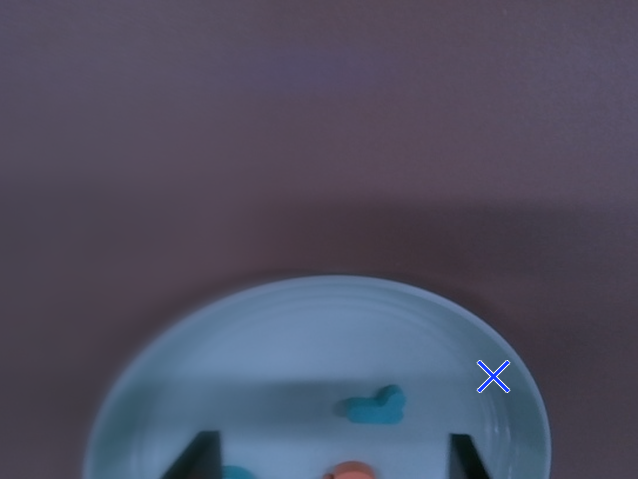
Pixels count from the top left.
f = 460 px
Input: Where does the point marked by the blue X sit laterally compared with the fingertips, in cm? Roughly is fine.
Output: right 7cm
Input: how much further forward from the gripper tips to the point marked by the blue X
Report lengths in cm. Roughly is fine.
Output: 4cm
